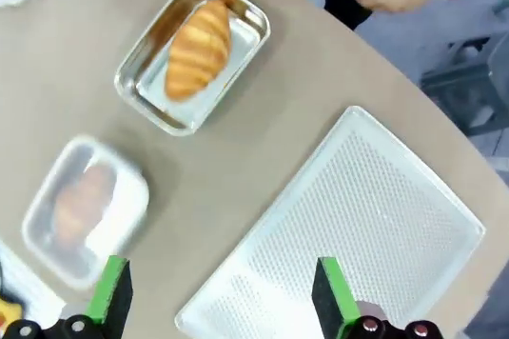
Input: Judging by the image, how wide do you think the croissant at (199, 53) is? A rough figure will do.
Output: 3 inches
Input: What's the straight distance from the bread at (81, 204) over to the perforated metal tray at (363, 204)? A rough figure will do.
Output: 15 inches
Input: Looking at this photo, what's the depth of the perforated metal tray at (363, 204)? A rough figure will do.
Output: 18 inches
Input: Roughly how long would you say the croissant at (199, 53) is? A rough figure will do.
Output: 5 inches
